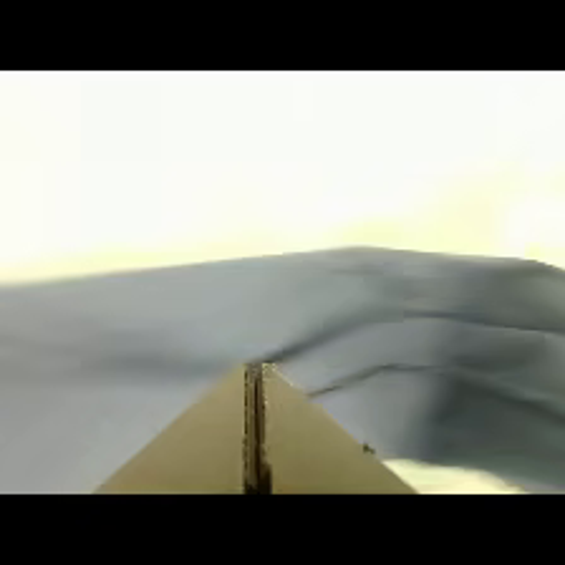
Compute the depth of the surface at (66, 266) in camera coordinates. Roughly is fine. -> ~11 in
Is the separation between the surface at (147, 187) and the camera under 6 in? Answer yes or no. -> no
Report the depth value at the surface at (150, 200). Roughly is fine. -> ~11 in
